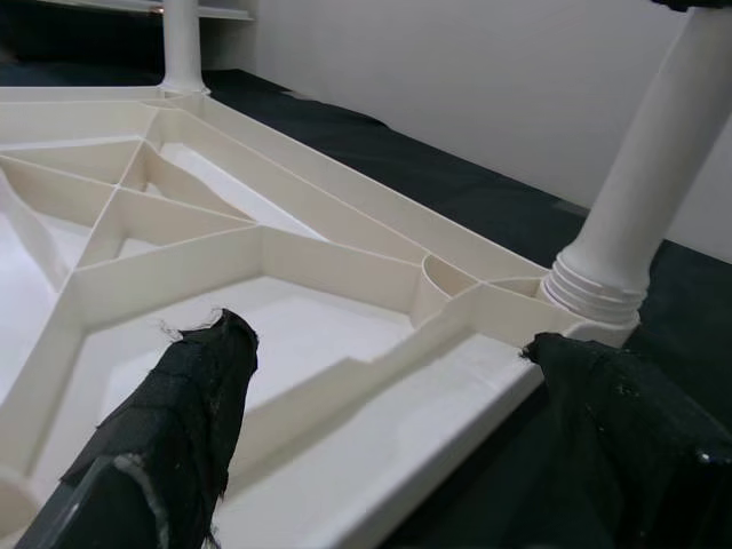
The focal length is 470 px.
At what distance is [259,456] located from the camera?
15.2 cm

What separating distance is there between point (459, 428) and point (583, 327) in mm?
85

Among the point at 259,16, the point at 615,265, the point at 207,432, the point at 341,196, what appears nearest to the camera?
the point at 207,432

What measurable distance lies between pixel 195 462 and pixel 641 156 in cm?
20.0

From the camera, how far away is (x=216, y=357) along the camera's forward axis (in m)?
0.082

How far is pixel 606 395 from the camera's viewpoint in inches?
3.03

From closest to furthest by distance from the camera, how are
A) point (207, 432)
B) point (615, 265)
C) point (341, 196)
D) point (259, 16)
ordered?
point (207, 432) → point (615, 265) → point (341, 196) → point (259, 16)

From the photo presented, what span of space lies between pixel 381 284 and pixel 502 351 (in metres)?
0.069

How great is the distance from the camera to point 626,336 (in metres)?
0.221

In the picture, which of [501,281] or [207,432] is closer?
[207,432]

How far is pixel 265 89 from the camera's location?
2.489 feet

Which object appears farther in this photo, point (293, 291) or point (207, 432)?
point (293, 291)

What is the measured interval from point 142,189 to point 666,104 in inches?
11.91

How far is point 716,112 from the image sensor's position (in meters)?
0.174

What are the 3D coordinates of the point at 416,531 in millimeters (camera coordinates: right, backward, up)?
(14, -142, -77)

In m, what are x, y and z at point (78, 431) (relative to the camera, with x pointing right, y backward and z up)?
(-0.098, -0.156, -0.051)

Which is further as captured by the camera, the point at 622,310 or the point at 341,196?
the point at 341,196

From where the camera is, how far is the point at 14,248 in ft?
0.819

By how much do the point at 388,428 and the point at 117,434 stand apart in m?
0.120

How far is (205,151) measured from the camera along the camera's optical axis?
15.94 inches

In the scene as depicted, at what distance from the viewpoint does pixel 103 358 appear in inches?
7.47

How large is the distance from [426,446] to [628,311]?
4.77 inches

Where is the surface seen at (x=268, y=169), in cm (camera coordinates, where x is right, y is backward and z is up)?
(-7.7, -35.3, 8.3)
